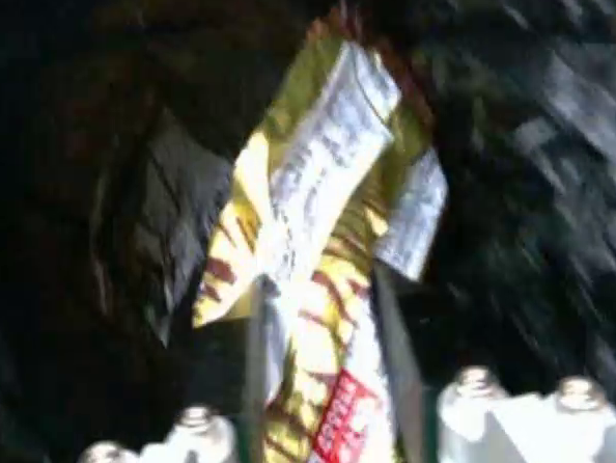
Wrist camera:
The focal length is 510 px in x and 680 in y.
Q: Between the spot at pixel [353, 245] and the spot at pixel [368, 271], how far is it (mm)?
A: 8 millimeters
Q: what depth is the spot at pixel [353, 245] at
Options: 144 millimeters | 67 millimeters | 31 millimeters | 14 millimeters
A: 144 millimeters
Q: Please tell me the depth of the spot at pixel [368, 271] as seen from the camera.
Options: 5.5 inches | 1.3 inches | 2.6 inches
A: 5.5 inches
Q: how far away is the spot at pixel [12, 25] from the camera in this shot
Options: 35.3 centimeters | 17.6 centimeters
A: 17.6 centimeters
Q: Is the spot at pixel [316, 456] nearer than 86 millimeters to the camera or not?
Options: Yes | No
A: No
